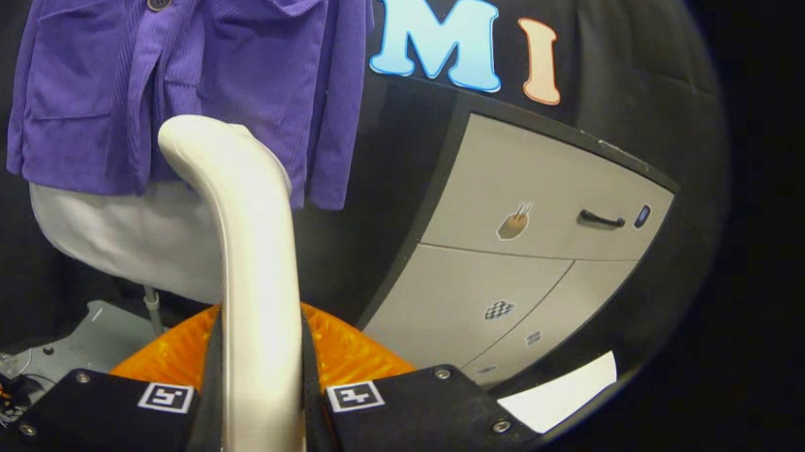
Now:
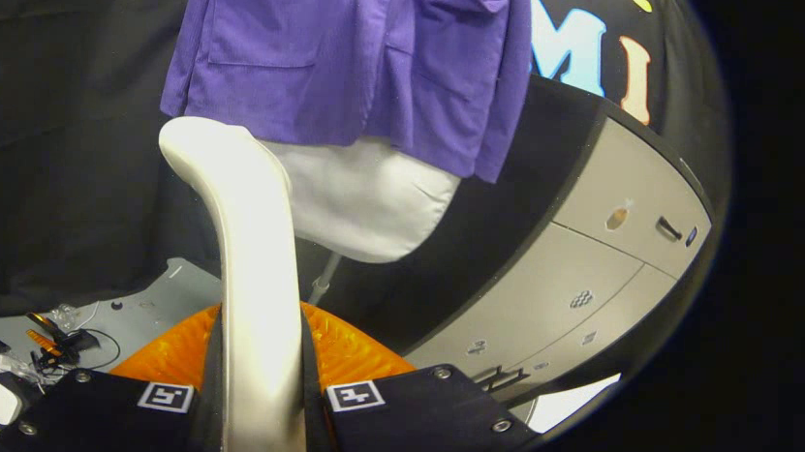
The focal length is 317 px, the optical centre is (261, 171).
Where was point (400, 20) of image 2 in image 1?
[184, 48]
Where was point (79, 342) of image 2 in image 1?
[24, 385]
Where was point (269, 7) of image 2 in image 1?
[78, 53]
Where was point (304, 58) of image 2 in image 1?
[107, 104]
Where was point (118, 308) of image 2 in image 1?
[50, 353]
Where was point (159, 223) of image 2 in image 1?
[66, 269]
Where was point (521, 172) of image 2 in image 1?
[381, 190]
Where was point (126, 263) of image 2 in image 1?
[45, 310]
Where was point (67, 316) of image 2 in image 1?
[7, 364]
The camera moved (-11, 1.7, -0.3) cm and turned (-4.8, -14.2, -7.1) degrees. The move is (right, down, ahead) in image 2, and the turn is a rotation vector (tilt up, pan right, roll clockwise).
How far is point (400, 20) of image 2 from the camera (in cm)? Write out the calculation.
In image 1: (184, 48)
Lens distortion: too large to triangulate
Depth ≈ 22.4 cm
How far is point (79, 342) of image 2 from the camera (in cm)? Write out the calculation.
In image 1: (24, 385)
Lens distortion: too large to triangulate
Depth ≈ 93.2 cm
